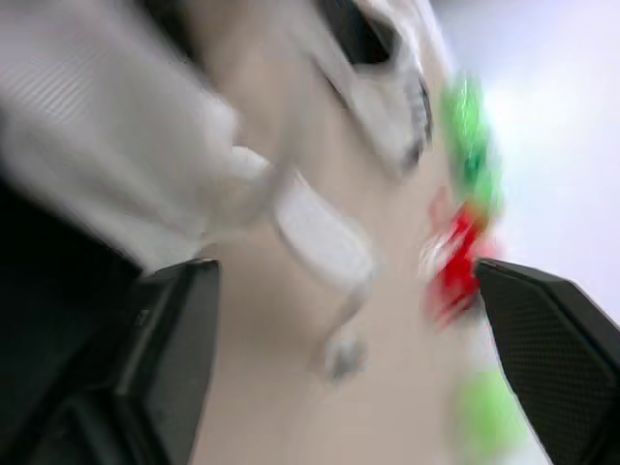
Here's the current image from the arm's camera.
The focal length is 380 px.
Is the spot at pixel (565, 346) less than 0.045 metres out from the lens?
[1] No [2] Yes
[1] No
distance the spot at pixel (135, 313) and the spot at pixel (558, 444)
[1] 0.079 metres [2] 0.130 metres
[1] 0.079 metres
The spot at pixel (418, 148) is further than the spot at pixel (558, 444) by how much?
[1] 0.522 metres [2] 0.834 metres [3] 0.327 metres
[3] 0.327 metres
